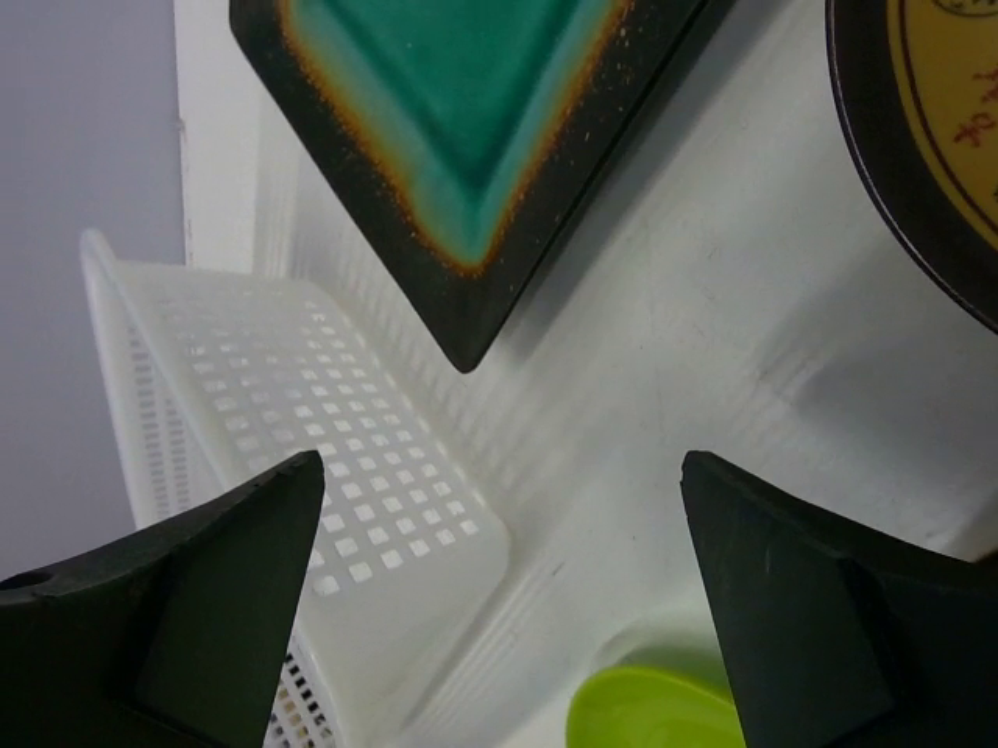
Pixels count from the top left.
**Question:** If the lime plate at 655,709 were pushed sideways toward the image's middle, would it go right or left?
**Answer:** left

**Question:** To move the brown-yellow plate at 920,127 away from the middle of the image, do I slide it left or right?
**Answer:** right

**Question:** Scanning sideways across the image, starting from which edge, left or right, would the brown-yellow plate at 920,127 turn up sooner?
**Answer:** right

